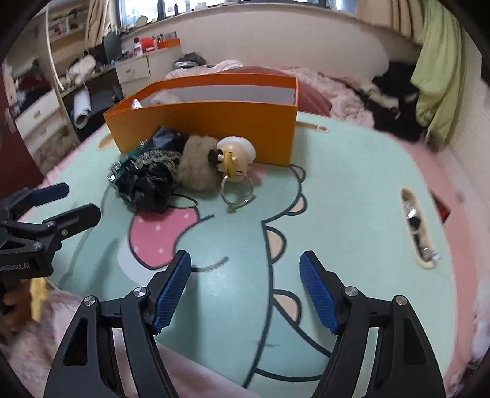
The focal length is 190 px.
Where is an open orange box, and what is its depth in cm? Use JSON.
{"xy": [208, 125], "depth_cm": 17.8}
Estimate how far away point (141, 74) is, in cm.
106.3
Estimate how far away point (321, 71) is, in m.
1.01
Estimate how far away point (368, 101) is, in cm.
76.8
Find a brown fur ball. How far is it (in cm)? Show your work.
Location: (196, 167)
Edge pixels: (181, 159), (217, 167)
Apparent size = √((217 - 181)² + (167 - 159)²) = 37 px
Actual size ≈ 3.4 cm
Distance from the camera = focal length · actual size / apparent size = 190 · 3.4 / 37 = 17.5 cm
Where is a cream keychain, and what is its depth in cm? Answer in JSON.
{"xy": [237, 150], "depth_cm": 15.5}
